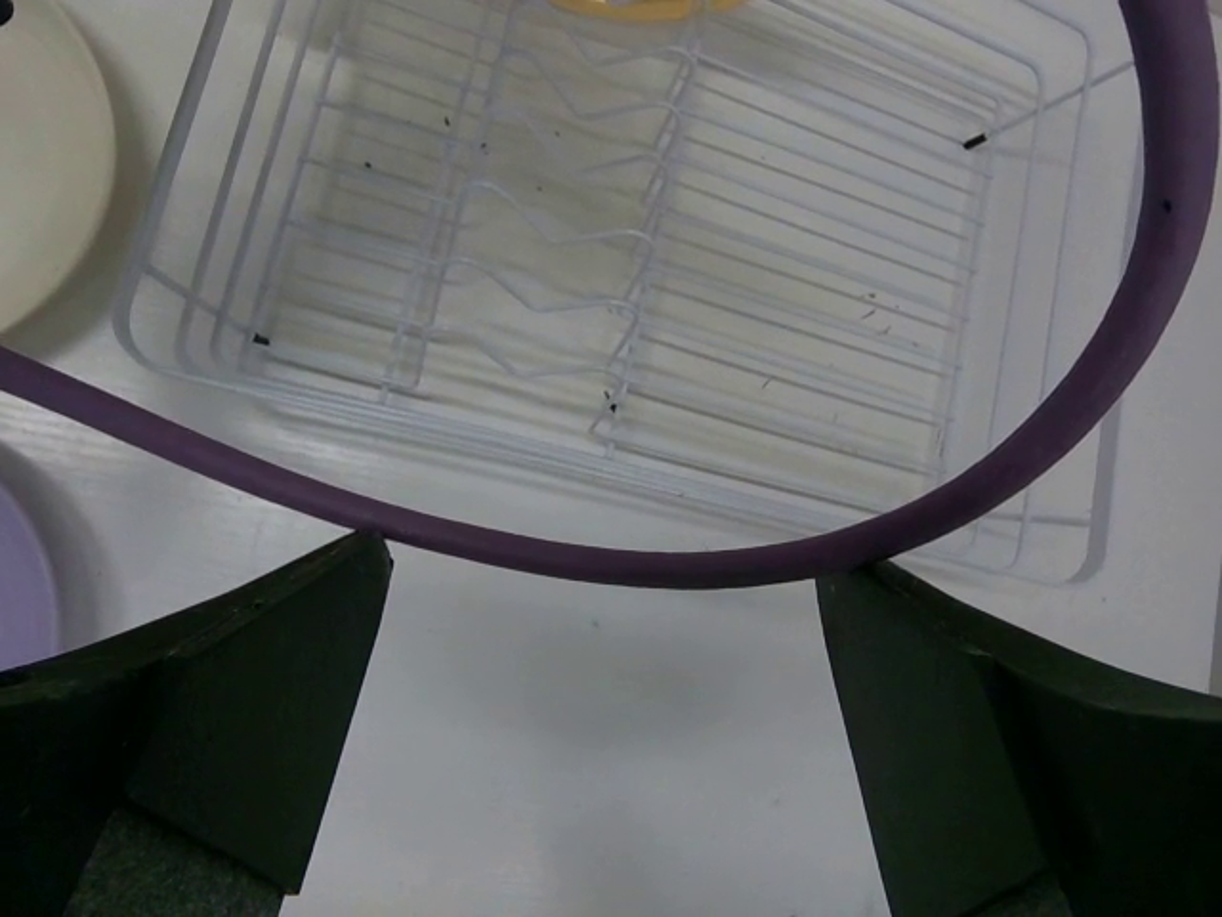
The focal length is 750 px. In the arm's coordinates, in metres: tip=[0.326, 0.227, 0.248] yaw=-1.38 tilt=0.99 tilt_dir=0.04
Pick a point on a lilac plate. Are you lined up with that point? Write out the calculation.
Lilac plate: at (27, 583)
Where the gripper would land, going straight down: (598, 549)
Offset right in the picture ≈ -0.199 m
Offset up in the picture ≈ -0.020 m
Picture right, in the arm's axes = (cos(yaw), sin(yaw)) = (cos(-1.38), sin(-1.38)) = (0.190, -0.982)
Picture up, in the arm's axes = (-sin(yaw), cos(yaw)) = (0.982, 0.190)
Move = offset right × picture right + offset up × picture up = -0.199 × (0.190, -0.982) + (-0.020) × (0.982, 0.190) = (-0.057, 0.192) m
Goal = tip + move = (0.326, 0.227) + (-0.057, 0.192) = (0.269, 0.419) m
Distance to move = √((-0.057)² + 0.192²) = 0.200 m
Lined up (within 0.02 m)? 0.200 ≥ 0.02, so no
